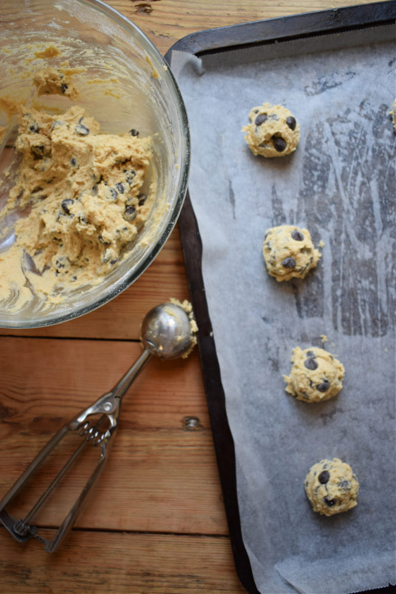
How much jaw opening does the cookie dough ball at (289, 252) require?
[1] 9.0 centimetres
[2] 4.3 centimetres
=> 2
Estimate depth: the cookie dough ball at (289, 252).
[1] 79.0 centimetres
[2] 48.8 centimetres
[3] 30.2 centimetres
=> 2
